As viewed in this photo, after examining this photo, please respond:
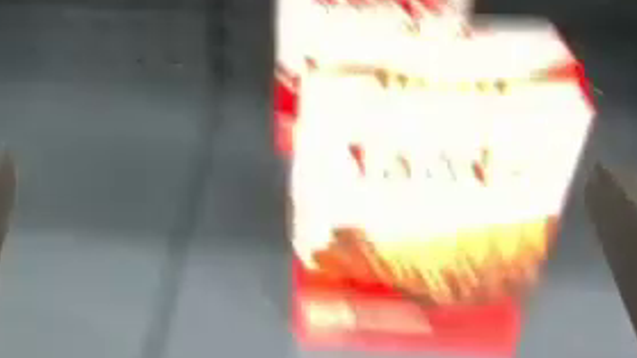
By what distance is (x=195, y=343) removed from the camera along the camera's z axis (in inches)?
13.15

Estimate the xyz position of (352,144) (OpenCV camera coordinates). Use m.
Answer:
(0.012, -0.013, 0.281)

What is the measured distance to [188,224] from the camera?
1.320ft

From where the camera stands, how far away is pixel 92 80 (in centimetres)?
51.1

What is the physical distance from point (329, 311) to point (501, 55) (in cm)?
13.0

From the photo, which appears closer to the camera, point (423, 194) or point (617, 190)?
point (617, 190)

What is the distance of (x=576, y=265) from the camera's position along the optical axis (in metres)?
0.40

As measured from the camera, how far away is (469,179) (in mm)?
298

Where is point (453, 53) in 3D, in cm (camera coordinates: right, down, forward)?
(5.0, -4.8, 29.0)

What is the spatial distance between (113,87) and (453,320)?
292 millimetres

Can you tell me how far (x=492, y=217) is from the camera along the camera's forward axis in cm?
31.1

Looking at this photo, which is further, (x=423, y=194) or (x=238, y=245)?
(x=238, y=245)

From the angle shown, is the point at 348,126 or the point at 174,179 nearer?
the point at 348,126

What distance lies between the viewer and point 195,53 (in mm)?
512

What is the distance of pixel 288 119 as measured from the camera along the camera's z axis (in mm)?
444

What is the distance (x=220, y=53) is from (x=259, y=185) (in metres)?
0.12

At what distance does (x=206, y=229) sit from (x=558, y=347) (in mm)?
184

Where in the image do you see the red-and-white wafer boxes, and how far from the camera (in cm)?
(425,176), 29.4 cm
